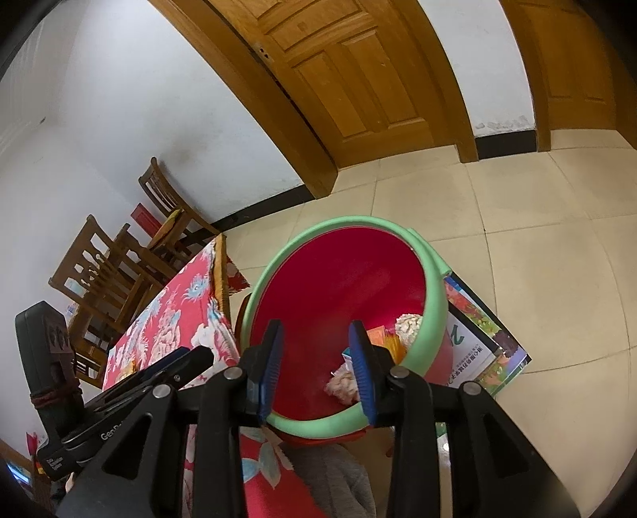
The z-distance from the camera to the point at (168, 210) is 6 feet.
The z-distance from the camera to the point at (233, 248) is 6 feet.
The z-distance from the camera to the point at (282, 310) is 1 foot.
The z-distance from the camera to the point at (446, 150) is 4 feet.
